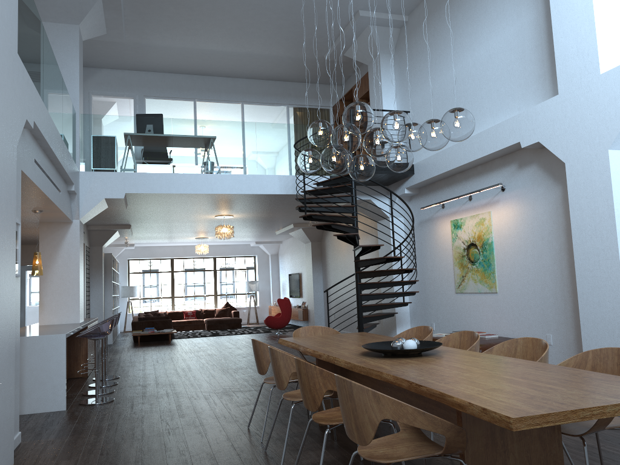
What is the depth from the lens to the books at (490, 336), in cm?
758.3
